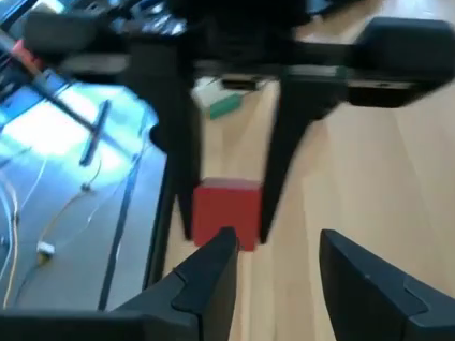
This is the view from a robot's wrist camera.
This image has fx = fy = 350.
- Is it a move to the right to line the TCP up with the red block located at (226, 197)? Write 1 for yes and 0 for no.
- 0
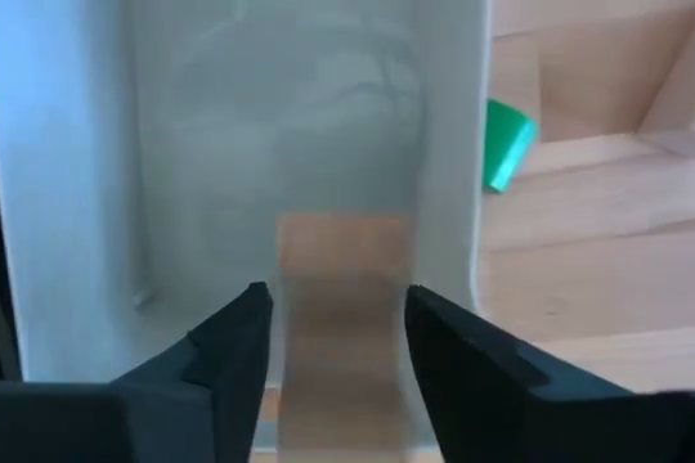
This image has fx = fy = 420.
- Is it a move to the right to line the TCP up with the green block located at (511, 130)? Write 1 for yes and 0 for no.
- 1
